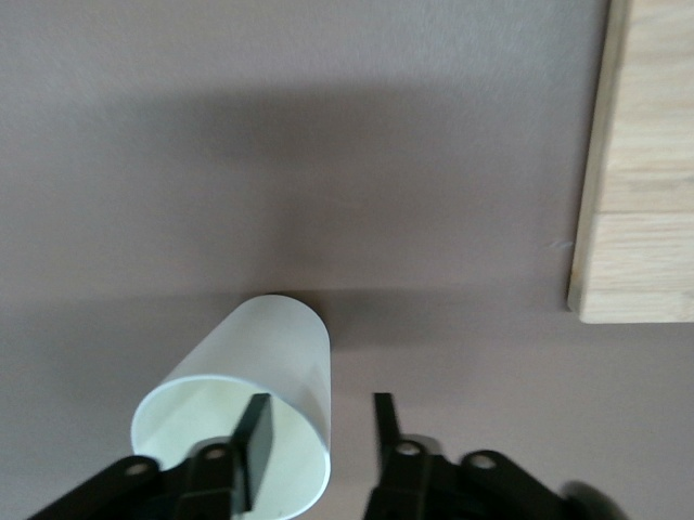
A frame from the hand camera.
What distance lies between the wooden cutting board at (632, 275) and the tips of the gripper? Roughly is fine.
Answer:
147 millimetres
The cup: left or right of the hand?
Answer:
Left
Point the gripper at the cup: going by the camera picture, up or down?
Answer:
Up
